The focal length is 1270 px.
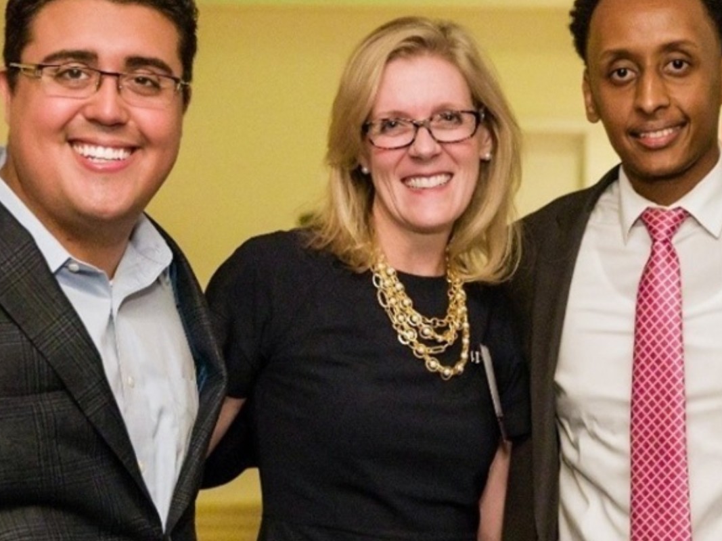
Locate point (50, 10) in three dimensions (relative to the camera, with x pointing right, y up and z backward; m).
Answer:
(-0.44, 0.37, -1.79)

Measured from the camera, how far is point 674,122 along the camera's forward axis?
7.15 feet

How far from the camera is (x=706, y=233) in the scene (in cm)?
222

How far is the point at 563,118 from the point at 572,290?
4.61m

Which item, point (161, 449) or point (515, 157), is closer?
point (161, 449)

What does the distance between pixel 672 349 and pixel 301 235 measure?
69 centimetres

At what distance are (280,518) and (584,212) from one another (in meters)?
0.79

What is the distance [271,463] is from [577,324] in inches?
23.5

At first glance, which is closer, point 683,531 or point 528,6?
point 683,531

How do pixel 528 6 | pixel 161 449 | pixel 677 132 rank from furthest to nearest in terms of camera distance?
1. pixel 528 6
2. pixel 677 132
3. pixel 161 449

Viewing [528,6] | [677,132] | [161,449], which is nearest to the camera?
[161,449]

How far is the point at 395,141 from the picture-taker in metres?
2.22

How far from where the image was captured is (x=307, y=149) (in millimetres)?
6536

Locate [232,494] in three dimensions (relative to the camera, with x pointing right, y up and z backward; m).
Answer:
(-0.65, -1.13, -6.37)

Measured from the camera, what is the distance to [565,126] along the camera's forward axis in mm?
6766

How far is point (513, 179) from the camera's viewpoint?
2.39m

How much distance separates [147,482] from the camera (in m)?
1.81

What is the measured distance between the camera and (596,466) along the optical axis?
2203mm

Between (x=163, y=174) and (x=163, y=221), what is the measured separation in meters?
4.65

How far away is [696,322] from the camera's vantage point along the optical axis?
2162 millimetres

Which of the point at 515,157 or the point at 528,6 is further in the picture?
the point at 528,6

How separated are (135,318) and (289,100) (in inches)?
186

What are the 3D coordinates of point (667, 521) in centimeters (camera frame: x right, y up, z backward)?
(51, -42, -210)
